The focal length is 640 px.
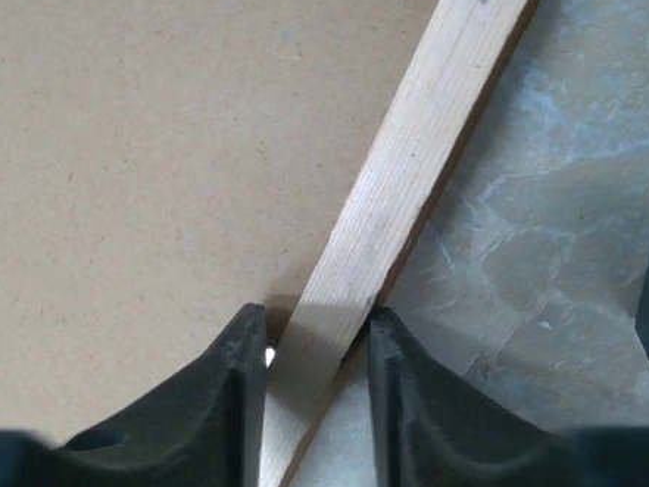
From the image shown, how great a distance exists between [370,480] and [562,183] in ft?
0.287

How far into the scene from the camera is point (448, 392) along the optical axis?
0.302 feet

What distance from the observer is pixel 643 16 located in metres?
0.128

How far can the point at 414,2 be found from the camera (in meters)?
0.139

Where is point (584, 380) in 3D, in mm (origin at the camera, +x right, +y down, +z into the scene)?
(58, 31, 142)

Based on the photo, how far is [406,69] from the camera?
142 mm

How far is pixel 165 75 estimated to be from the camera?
159 millimetres

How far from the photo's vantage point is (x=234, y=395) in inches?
3.95

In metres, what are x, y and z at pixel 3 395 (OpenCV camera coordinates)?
(-0.095, 0.045, 0.186)

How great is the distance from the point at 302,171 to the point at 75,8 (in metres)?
0.073

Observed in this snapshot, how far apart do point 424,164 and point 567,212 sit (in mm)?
33

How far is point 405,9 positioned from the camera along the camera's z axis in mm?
140

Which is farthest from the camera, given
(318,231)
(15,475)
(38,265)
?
(38,265)

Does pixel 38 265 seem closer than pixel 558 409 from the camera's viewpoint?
No

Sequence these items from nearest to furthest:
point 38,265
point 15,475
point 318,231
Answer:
point 15,475 → point 318,231 → point 38,265

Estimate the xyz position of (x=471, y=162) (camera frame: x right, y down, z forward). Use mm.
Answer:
(33, -18, 143)

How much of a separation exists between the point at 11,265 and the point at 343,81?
10.5cm

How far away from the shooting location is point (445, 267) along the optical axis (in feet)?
0.487

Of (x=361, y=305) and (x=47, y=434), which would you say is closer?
(x=361, y=305)

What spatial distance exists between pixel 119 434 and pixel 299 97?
3.80 inches

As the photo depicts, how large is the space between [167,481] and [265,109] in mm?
108

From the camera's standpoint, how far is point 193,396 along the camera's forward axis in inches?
3.55

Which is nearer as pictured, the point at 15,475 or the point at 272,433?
the point at 15,475
